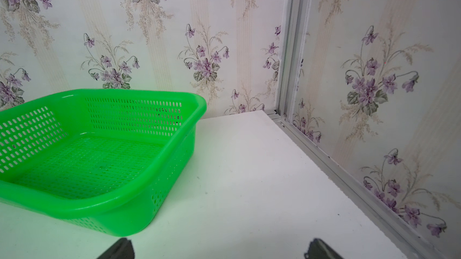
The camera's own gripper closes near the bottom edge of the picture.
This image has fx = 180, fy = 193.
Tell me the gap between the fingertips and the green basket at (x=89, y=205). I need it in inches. 4.7 inches
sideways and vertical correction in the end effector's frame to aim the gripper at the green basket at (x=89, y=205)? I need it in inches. 4.2 inches to the left; 0.9 inches down
